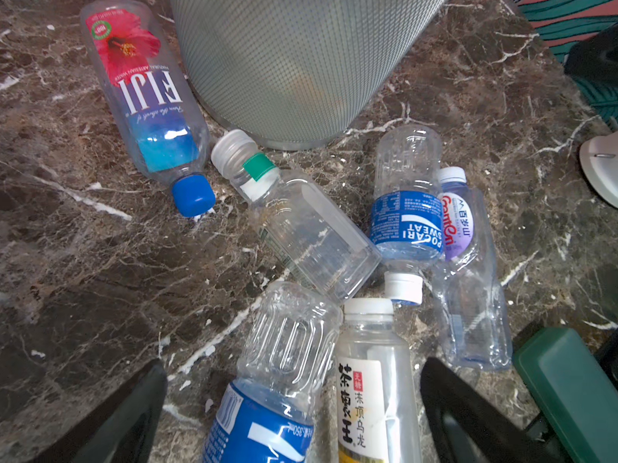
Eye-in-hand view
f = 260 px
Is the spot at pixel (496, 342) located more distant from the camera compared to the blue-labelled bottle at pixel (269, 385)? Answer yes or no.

yes

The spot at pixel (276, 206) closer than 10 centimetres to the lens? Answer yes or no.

no

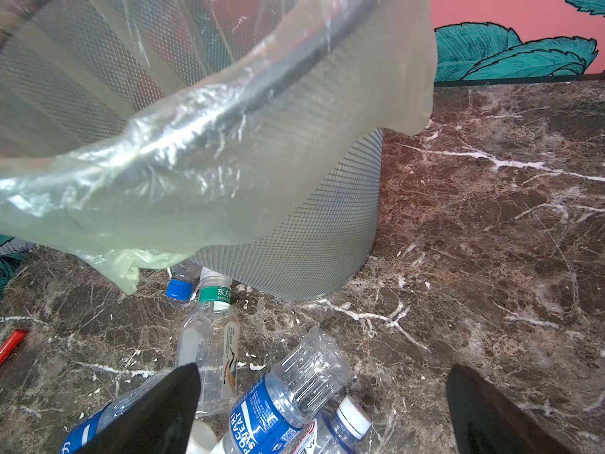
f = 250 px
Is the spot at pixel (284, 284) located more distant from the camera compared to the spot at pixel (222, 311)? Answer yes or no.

no

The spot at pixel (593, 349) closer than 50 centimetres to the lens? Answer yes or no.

yes

